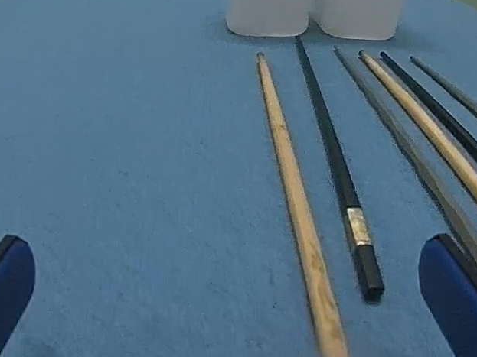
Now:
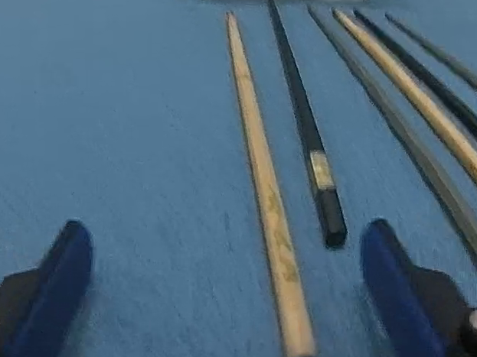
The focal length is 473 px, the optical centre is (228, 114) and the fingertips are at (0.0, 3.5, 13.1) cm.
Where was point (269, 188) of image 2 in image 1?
[310, 245]
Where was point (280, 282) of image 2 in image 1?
[325, 339]
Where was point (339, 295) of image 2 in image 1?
[379, 349]
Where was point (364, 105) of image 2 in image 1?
[395, 156]
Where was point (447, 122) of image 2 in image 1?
[473, 173]
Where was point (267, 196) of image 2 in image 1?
[309, 253]
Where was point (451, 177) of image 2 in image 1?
out of view
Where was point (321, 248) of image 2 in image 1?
[360, 304]
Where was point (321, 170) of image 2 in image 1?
[359, 227]
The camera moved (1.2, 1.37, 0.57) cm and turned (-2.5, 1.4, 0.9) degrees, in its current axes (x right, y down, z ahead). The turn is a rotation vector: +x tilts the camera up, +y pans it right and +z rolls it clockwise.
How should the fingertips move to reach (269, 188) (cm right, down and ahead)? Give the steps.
In image 1: (310, 245)
Lens distortion: too large to triangulate
Depth ≈ 15.5 cm
Right of the camera = (x - centre x) · depth / focal length = (269 - 228) · 15.5 / 473 = 1.3 cm
Down from the camera = (y - centre y) · depth / focal length = (188 - 114) · 15.5 / 473 = 2.4 cm
From the fingertips = (right, down, depth) - fingertips = (1.3, 2.4, 15.5) - (0.0, 3.5, 13.1) = (1.3, -1.1, 2.4) cm
Between the fingers? no
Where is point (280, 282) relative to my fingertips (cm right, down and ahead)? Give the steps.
In image 1: (325, 339)
Lens distortion: too large to triangulate
Depth ≈ 12.2 cm
Right of the camera ≈ 1.4 cm
Down from the camera ≈ 4.6 cm
From the fingertips = (right, down, depth) - fingertips = (1.4, 4.6, 12.2) - (0.0, 3.5, 13.1) = (1.4, 1.1, -0.9) cm
Between the fingers? yes
